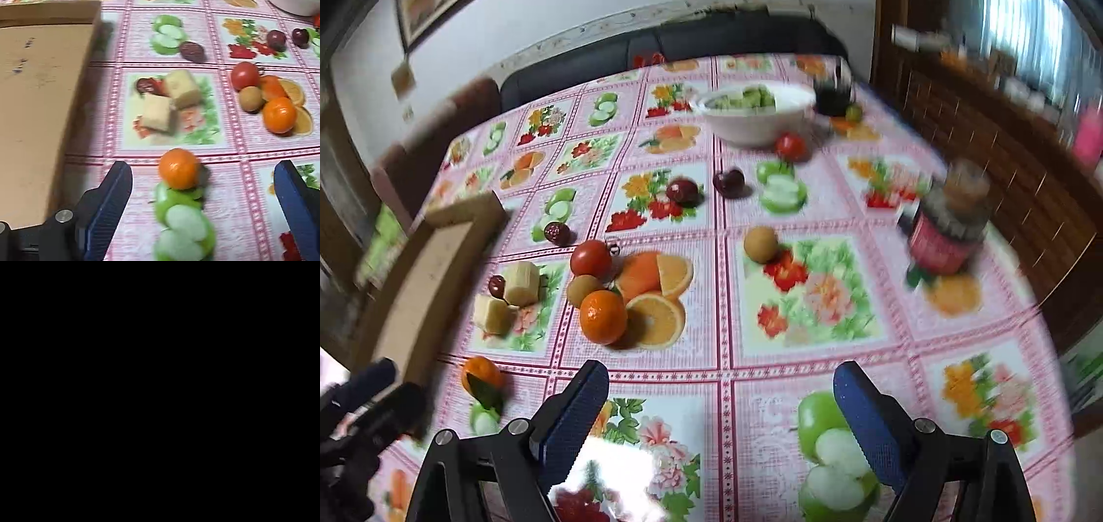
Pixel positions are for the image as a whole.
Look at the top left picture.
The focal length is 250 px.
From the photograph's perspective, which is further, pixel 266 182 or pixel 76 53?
pixel 76 53

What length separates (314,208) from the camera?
7.3 cm

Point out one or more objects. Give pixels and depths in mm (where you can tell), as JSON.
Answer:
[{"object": "brown kiwi-like fruit", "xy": [251, 98], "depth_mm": 241}, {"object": "red tomato", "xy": [245, 75], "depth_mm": 251}, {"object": "pink fruit-print tablecloth", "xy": [297, 158]}, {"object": "small round orange mandarin", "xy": [179, 168], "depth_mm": 187}]

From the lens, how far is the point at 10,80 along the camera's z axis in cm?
26.1

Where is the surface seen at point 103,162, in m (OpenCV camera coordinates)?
(-0.051, 0.029, 0.221)

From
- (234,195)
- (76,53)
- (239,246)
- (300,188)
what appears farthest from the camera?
(76,53)

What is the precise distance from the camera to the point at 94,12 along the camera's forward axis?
0.310m

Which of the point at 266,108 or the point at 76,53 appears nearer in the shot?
the point at 266,108

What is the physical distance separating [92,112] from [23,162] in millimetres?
87

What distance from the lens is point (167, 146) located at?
23.1 centimetres

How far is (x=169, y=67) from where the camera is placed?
287 mm

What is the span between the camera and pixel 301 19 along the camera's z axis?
1.173 feet

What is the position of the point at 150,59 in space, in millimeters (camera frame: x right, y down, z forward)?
(-12, -84, 294)

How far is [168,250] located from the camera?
7.05 inches

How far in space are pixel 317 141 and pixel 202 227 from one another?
156 mm

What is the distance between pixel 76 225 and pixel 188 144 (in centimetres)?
16.5

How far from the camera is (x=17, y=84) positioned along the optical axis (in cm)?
25.8

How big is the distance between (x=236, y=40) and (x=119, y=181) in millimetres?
286
